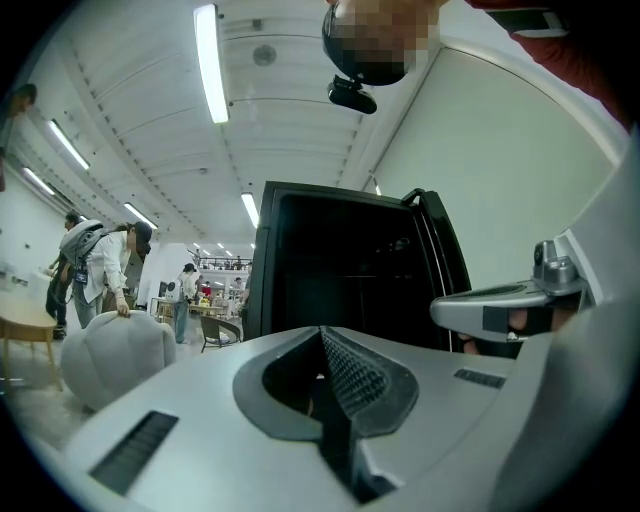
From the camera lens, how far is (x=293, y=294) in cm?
53.2

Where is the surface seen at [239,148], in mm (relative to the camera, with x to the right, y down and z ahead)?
(-1366, -1809, 2052)

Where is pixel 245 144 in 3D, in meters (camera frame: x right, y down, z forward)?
(-1.237, -1.835, 2.008)

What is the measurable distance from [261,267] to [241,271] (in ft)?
15.689

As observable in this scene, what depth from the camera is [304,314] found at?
514 millimetres

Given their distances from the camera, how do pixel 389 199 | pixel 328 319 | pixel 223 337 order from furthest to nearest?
pixel 223 337, pixel 328 319, pixel 389 199

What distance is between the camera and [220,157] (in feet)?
6.537

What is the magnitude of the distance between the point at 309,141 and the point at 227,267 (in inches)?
165.35

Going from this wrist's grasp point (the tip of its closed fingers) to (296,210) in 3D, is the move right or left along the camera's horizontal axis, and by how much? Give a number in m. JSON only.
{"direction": "left", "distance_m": 0.065}

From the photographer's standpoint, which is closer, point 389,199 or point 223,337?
point 389,199

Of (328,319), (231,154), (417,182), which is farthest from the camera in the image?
(231,154)

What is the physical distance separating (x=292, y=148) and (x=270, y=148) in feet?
1.221

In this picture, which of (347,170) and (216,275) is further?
(216,275)

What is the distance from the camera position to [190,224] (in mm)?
3937

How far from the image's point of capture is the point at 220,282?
4280mm

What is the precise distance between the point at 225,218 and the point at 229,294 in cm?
228.9

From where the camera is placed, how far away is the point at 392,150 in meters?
1.783

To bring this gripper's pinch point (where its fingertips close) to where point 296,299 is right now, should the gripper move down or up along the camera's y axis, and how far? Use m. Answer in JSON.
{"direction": "down", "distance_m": 0.107}

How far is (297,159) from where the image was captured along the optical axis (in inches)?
95.49

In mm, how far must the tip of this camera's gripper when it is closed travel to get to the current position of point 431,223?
362

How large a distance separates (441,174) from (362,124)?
1.451 meters

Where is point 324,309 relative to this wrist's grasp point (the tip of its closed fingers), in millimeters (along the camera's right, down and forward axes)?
(7, 144, 419)

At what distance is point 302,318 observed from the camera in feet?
1.668

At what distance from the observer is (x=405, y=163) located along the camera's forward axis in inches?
62.40

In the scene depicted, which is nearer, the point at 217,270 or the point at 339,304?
the point at 339,304

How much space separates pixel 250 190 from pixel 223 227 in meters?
2.086

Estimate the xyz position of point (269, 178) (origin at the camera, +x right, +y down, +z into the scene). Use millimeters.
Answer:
(-1038, -1571, 2796)
